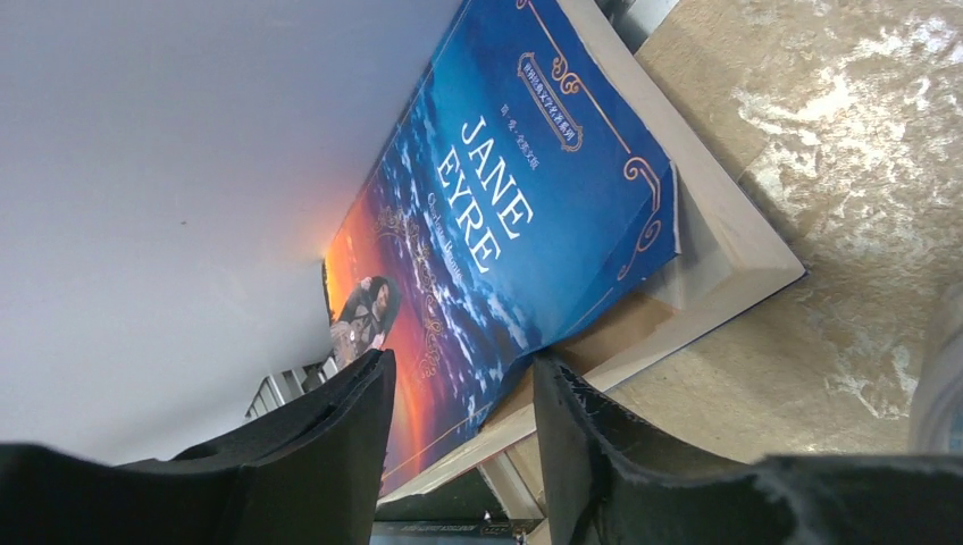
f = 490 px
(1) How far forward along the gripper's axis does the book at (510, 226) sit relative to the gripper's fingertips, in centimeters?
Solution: 3.2 cm
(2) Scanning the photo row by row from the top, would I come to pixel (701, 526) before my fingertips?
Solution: No
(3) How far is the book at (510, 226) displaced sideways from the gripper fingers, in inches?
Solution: Right: 0.6 in
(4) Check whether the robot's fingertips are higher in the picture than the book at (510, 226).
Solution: No
